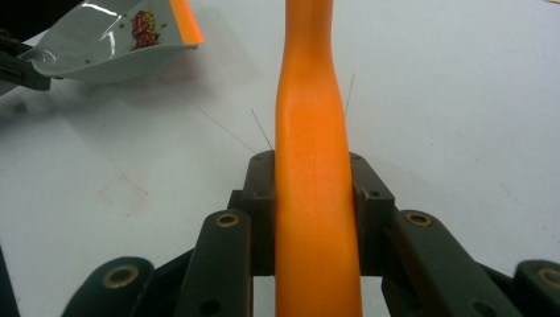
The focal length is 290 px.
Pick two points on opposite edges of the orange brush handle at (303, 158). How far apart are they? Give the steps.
Real span: about 2.2 cm
Opposite edges: (276, 159), (347, 157)
Span in the image = sqrt((347 - 276)^2 + (159 - 157)^2) = 71 px
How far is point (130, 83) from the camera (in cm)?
32.6
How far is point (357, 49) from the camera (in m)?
0.288
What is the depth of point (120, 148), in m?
0.272
